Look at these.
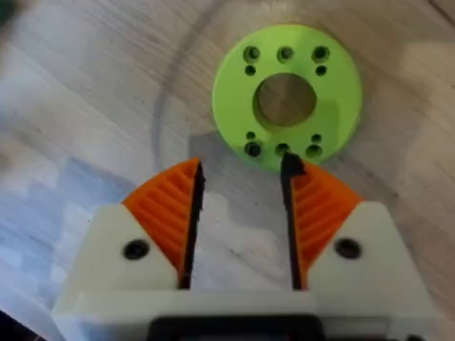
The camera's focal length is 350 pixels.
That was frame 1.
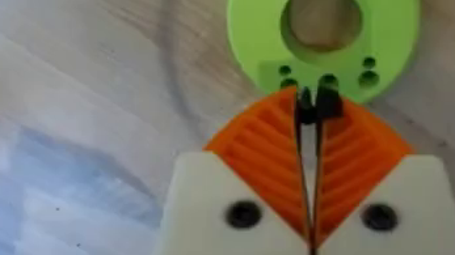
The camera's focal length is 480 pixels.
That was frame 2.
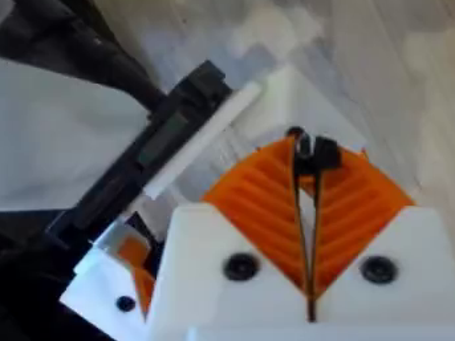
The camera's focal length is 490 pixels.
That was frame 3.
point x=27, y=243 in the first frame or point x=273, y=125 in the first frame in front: point x=273, y=125 in the first frame
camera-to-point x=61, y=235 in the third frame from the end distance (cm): 30.1
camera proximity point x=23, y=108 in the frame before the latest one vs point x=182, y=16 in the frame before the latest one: point x=182, y=16 in the frame before the latest one
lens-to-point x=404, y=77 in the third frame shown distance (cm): 36.4
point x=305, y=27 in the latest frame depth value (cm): 36.8
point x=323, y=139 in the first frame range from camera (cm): 20.7
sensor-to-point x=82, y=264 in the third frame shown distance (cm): 25.5
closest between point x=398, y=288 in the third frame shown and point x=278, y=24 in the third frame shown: point x=398, y=288 in the third frame shown
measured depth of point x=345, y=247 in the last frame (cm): 15.6
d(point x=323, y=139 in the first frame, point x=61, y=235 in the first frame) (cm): 23.4
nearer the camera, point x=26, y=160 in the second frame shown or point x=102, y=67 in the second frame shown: point x=102, y=67 in the second frame shown
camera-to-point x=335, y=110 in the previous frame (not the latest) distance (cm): 18.1
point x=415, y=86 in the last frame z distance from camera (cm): 36.5
